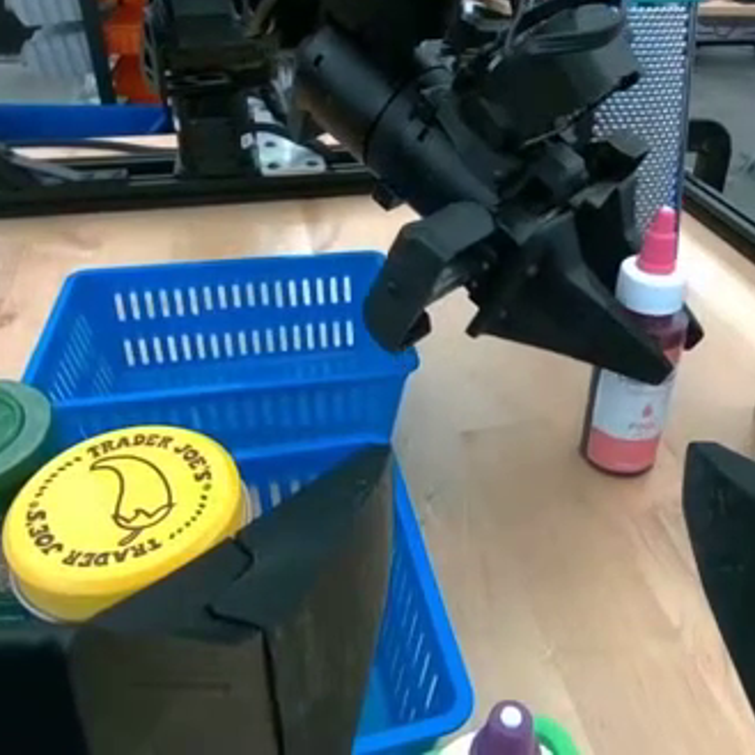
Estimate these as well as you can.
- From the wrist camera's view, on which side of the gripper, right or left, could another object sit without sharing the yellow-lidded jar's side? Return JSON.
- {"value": "right"}
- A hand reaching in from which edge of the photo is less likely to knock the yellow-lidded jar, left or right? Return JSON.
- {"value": "right"}
